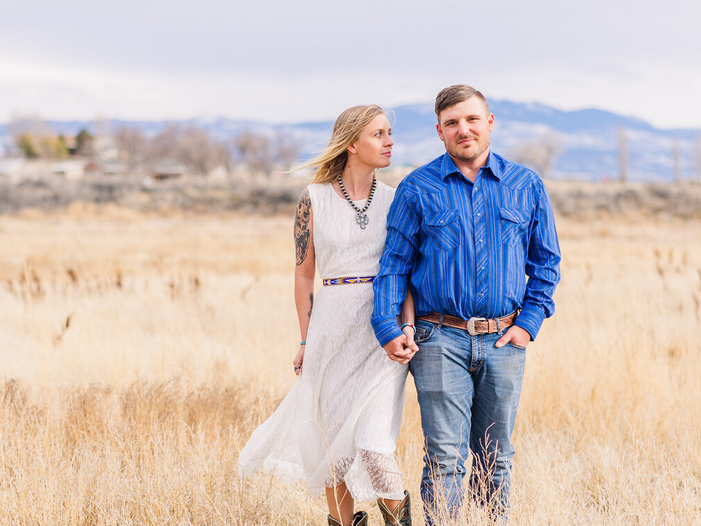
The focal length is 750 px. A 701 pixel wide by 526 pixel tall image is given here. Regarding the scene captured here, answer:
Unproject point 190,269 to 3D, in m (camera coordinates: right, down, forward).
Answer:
(-3.53, 0.14, 17.01)

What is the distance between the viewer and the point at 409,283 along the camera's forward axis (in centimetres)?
308

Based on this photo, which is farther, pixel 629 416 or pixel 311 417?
pixel 629 416

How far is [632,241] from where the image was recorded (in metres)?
26.2

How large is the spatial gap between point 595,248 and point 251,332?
1628 cm

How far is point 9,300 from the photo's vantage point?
420 inches

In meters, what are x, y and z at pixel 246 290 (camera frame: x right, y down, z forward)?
(-1.39, 0.37, 10.24)

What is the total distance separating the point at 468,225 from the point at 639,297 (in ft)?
16.4

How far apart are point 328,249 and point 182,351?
13.8 feet

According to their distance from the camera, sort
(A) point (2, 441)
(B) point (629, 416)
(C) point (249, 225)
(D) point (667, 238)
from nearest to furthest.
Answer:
(A) point (2, 441), (B) point (629, 416), (D) point (667, 238), (C) point (249, 225)

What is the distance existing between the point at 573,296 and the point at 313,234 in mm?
8669

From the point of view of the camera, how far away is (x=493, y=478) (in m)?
3.12

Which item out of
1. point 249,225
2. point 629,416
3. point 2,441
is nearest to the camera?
point 2,441

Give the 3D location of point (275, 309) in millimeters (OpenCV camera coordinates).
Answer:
(-1017, 642, 10387)

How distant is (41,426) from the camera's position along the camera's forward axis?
469 cm

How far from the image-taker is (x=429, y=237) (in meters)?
2.96

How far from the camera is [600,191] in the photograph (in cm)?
4810

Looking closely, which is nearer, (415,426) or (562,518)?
(562,518)

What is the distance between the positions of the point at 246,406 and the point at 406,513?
237 cm

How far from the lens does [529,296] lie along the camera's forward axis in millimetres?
3030

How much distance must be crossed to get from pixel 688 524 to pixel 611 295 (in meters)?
8.25

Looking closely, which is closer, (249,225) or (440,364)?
(440,364)

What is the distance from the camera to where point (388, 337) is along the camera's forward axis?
2873 mm
